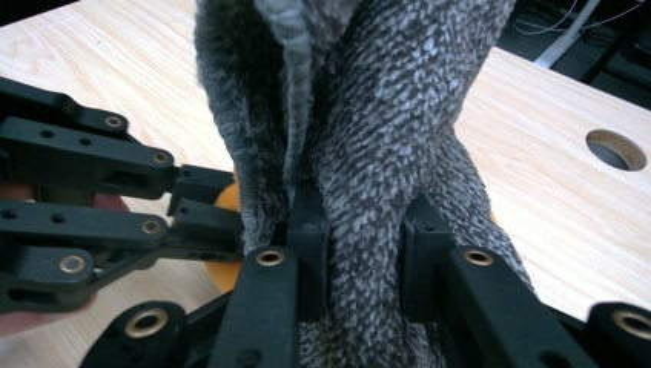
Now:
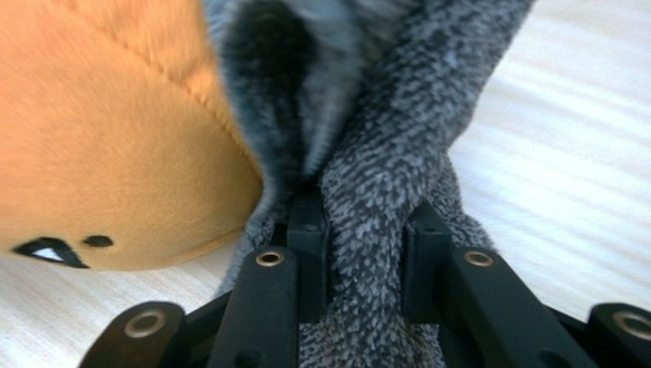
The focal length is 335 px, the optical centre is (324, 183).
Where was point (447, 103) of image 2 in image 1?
moved
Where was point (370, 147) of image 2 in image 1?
moved
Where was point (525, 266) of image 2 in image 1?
out of view
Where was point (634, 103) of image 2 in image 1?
out of view
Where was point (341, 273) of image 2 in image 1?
moved
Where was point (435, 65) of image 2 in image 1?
moved
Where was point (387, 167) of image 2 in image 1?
moved
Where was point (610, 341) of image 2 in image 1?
on the gripper
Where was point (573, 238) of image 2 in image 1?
out of view
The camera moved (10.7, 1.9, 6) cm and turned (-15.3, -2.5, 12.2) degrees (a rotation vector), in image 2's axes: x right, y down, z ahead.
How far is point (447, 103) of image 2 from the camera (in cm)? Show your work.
Same point in image 1: it moved, so can't triangulate
Depth by eye ≈ 7.1 cm
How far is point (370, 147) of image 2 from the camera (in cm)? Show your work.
Same point in image 1: it moved, so can't triangulate
Depth by eye ≈ 7.5 cm
